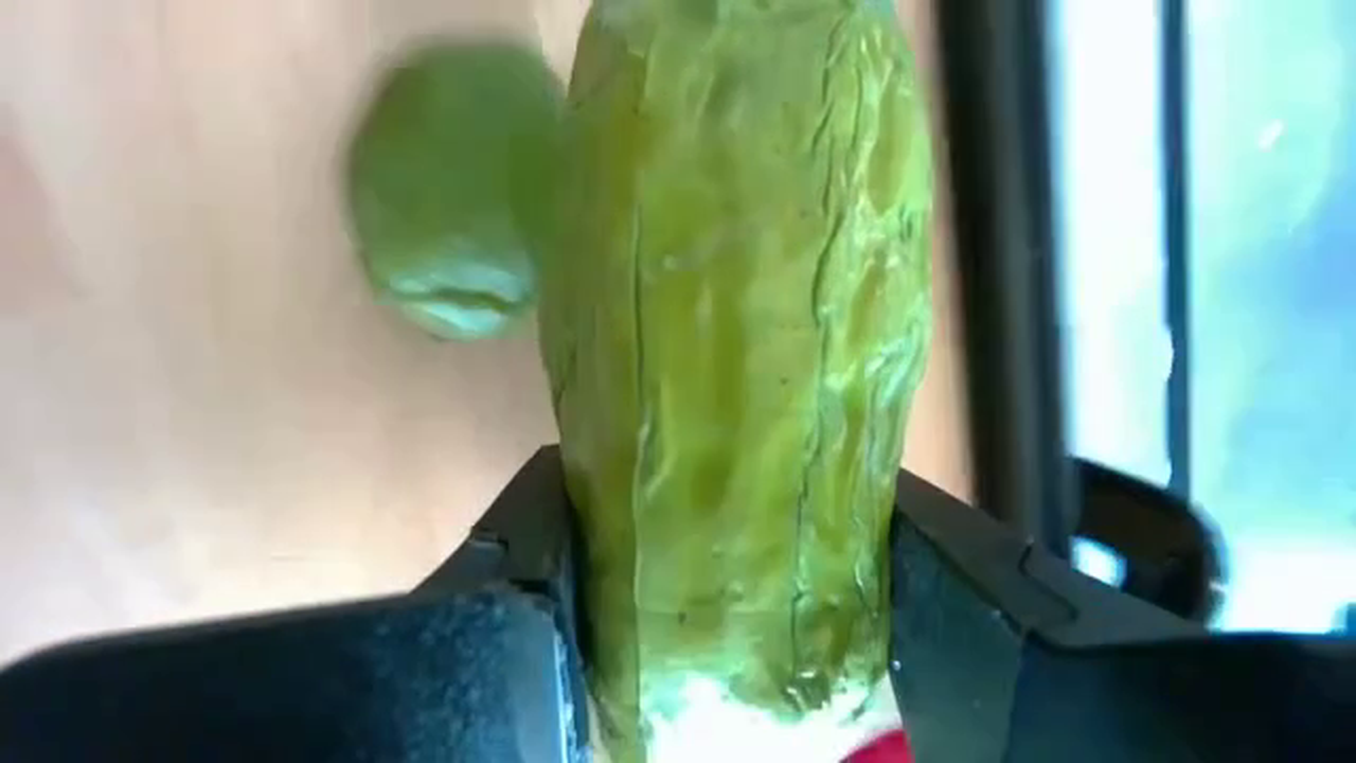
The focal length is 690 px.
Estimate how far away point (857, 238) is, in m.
0.069
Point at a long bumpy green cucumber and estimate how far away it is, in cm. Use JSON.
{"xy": [729, 318], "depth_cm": 6.8}
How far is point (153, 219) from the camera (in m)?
0.127
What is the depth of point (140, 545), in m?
0.137
